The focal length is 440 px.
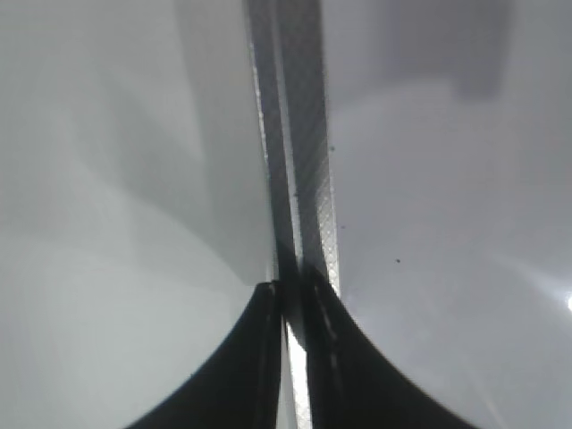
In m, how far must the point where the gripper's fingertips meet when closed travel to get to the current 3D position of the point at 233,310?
0.03

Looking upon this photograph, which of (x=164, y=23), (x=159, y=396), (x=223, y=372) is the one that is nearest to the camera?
(x=223, y=372)

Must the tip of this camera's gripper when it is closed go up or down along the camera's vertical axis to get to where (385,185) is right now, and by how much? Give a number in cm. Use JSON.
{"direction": "up", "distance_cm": 3.6}

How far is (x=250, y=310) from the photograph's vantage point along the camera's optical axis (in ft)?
0.33

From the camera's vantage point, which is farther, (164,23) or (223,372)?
(164,23)

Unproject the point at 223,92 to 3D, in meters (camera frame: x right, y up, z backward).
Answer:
(-0.017, 0.030, -0.122)

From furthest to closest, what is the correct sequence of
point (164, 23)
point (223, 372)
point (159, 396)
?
point (159, 396), point (164, 23), point (223, 372)

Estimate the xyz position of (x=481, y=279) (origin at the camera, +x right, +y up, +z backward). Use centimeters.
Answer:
(6.6, -2.7, -14.9)

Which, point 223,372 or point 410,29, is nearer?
point 223,372

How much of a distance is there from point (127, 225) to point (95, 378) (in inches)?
2.28

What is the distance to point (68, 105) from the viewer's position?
0.12 meters

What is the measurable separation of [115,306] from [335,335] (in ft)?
0.27

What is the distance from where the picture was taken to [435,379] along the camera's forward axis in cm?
16.0

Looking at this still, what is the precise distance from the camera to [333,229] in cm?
13.7

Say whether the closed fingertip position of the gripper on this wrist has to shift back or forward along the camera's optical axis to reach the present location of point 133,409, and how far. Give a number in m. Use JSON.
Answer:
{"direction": "forward", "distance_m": 0.034}

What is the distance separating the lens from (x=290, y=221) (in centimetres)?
13.4

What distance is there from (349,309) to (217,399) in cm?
8.5

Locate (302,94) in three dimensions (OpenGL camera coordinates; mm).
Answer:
(5, 29, -122)

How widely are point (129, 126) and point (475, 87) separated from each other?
0.10 meters

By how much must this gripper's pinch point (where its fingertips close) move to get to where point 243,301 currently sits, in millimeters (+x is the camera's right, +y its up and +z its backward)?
(-16, -1, -22)

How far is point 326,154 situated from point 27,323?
10.7 centimetres

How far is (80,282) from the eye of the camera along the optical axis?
0.14 meters

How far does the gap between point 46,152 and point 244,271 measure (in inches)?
2.59

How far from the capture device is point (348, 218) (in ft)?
0.45

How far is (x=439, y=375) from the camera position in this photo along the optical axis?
0.523 feet

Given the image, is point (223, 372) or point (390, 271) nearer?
point (223, 372)

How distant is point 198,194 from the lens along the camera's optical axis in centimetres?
12.9
